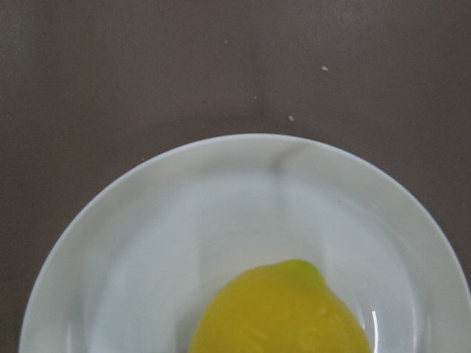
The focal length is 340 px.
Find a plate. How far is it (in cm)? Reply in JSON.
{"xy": [140, 234], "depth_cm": 14.8}
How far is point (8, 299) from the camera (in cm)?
15.0
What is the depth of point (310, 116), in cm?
15.8
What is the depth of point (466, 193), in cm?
16.4
